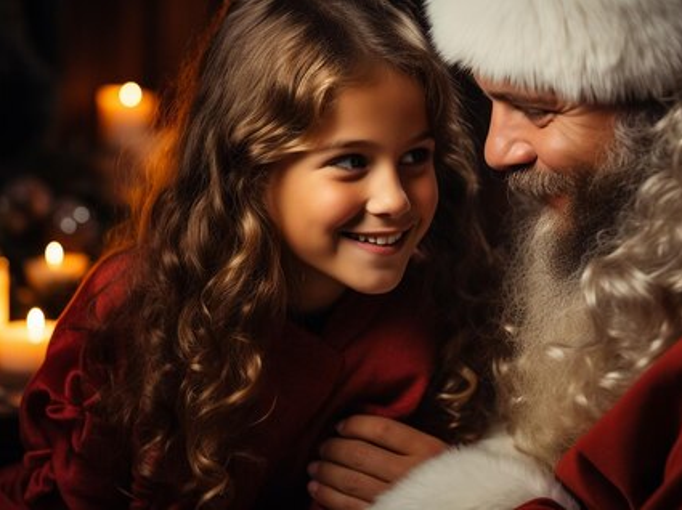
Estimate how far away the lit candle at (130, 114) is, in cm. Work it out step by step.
Endpoints: (125, 82), (125, 147)
Actual size: about 19.6 cm
Size in pixels = 147 - 82 = 65 px
Focal length: about 1190 px
Depth = focal length * actual size / size in pixels = 1190 * 19.6 / 65 = 358.8 cm
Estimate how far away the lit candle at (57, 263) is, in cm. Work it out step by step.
Endpoints: (25, 266), (89, 266)
Actual size: about 13.7 cm
Size in pixels = 89 - 25 = 64 px
Depth = focal length * actual size / size in pixels = 1190 * 13.7 / 64 = 254.7 cm
